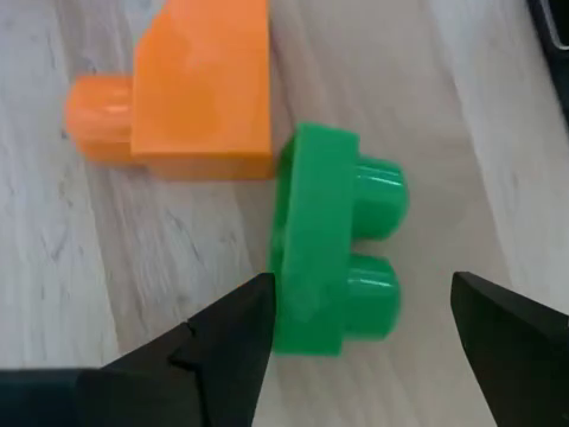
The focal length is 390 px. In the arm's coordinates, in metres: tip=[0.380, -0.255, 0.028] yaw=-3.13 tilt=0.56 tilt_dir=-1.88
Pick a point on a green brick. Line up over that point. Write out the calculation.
Green brick: pixel (328, 256)
Where the gripper would land: (360, 284)
Offset right in the picture: about -0.010 m
Offset up in the picture: about 0.007 m
Picture right, in the arm's axes = (cos(yaw), sin(yaw)) = (cos(-3.13), sin(-3.13)) = (-1.000, -0.012)
Picture up, in the arm's axes = (-sin(yaw), cos(yaw)) = (0.012, -1.000)
Move = offset right * picture right + offset up * picture up = -0.010 * (-1.000, -0.012) + 0.007 * (0.012, -1.000) = (0.010, -0.007) m
Goal = tip + move = (0.380, -0.255) + (0.010, -0.007) = (0.390, -0.262) m
Length of the move = sqrt(0.010^2 + (-0.007)^2) = 0.012 m
Lined up before moving (within 0.02 m)? 0.012 < 0.02, so yes
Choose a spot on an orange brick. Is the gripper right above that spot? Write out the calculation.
Orange brick: pixel (199, 88)
Where the gripper would land: (360, 284)
Offset right in the picture: about -0.046 m
Offset up in the picture: about 0.053 m
Picture right, in the arm's axes = (cos(yaw), sin(yaw)) = (cos(-3.13), sin(-3.13)) = (-1.000, -0.012)
Picture up, in the arm's axes = (-sin(yaw), cos(yaw)) = (0.012, -1.000)
Move = offset right * picture right + offset up * picture up = -0.046 * (-1.000, -0.012) + 0.053 * (0.012, -1.000) = (0.047, -0.052) m
Goal = tip + move = (0.380, -0.255) + (0.047, -0.052) = (0.427, -0.307) m
Length of the move = sqrt(0.047^2 + (-0.052)^2) = 0.070 m
Lined up (within 0.02 m)? 0.070 >= 0.02, so no
